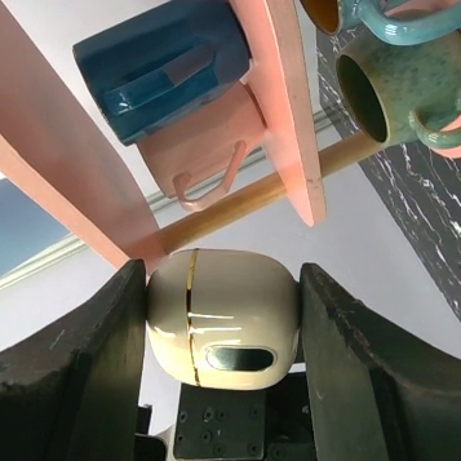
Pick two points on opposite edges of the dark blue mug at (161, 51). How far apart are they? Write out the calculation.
True size ~ 7.5 cm
Opposite edges: (142, 13), (191, 111)
Apparent size = sqrt((191 - 142)**2 + (111 - 13)**2) = 110 px
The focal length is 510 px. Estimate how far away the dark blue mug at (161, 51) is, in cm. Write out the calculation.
Depth = focal length * true size / apparent size = 510 * 7.5 / 110 = 34.8 cm
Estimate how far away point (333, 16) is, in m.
0.339
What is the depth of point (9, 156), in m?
0.268
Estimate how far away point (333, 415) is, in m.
0.094
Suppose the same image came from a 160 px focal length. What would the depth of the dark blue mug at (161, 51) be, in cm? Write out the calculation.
Depth = focal length * true size / apparent size = 160 * 7.5 / 110 = 10.9 cm
